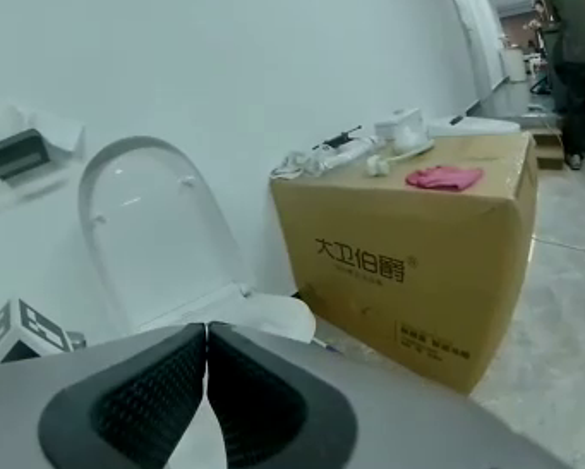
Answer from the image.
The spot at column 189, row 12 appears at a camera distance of 674 mm.
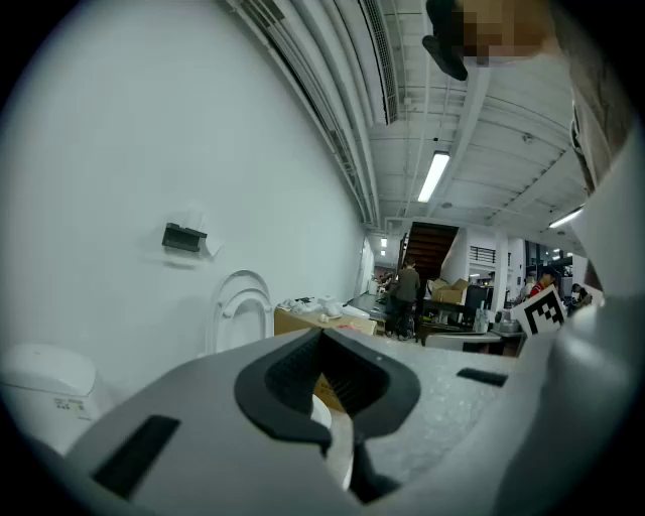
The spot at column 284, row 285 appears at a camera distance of 1330 mm.
